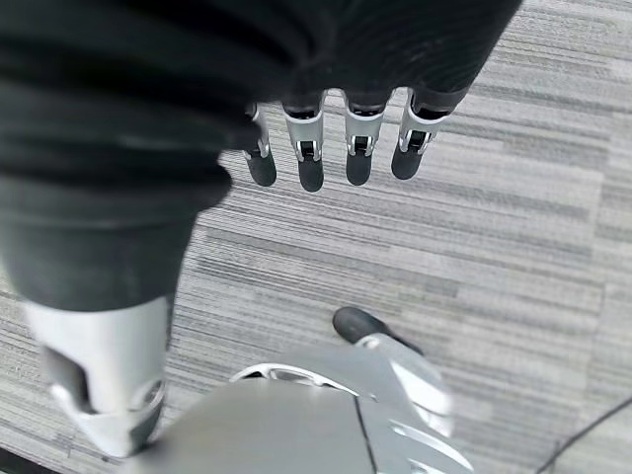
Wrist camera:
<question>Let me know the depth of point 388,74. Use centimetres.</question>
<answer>7.7 centimetres</answer>
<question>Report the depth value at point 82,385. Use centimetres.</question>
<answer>6.8 centimetres</answer>
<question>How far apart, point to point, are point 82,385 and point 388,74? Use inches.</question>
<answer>4.0 inches</answer>
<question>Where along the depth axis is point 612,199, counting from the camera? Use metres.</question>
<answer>0.530 metres</answer>
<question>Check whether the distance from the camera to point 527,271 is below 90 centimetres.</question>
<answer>Yes</answer>
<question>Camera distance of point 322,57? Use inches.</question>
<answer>2.6 inches</answer>
